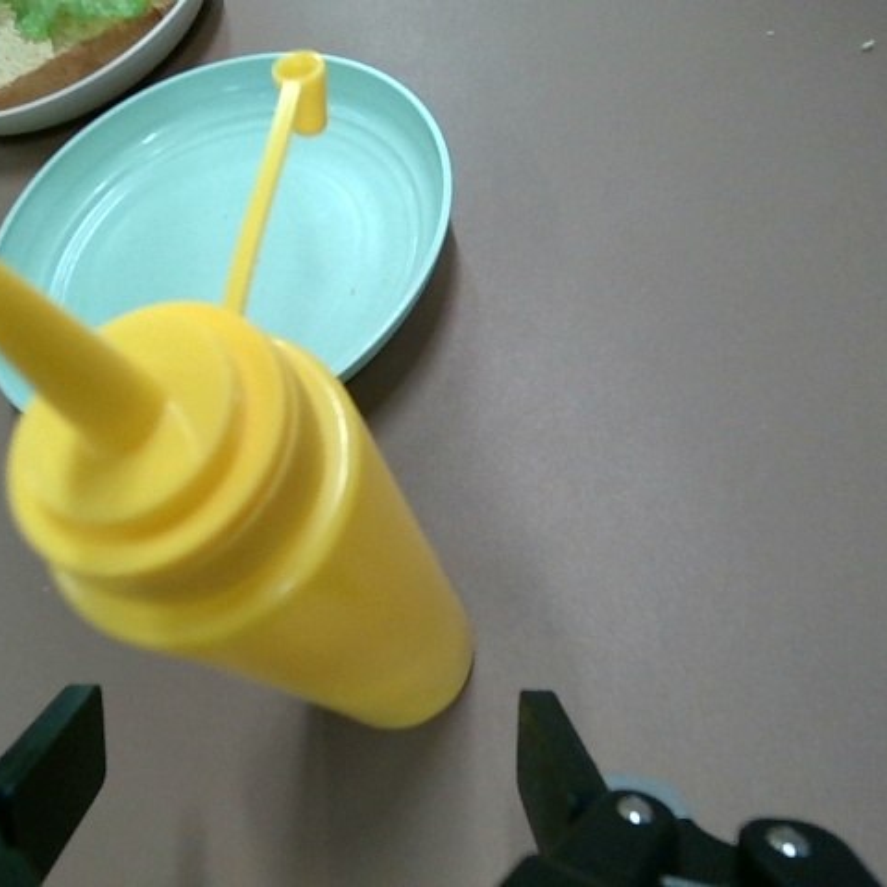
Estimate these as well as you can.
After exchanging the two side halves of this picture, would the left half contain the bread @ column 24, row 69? No
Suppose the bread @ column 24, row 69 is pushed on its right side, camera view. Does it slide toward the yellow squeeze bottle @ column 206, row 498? No
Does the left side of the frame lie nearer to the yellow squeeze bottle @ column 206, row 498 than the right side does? Yes
